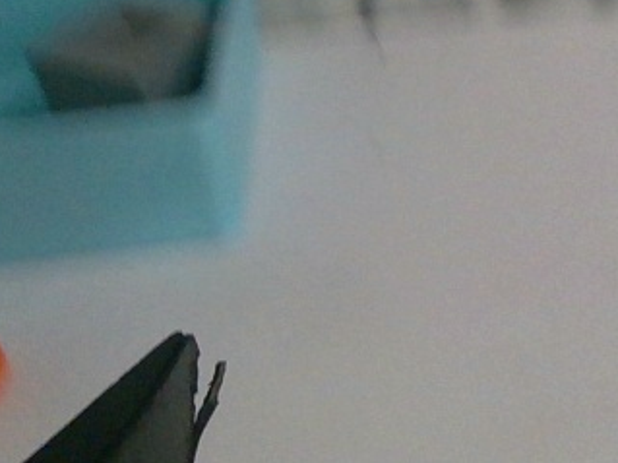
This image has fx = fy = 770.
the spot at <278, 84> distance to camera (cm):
63.0
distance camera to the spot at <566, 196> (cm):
48.3
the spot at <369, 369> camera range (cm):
40.7
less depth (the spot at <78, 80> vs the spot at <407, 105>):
spot at <78, 80>
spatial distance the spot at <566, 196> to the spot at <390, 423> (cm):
19.9
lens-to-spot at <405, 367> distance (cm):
40.5
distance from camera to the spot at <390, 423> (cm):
38.1
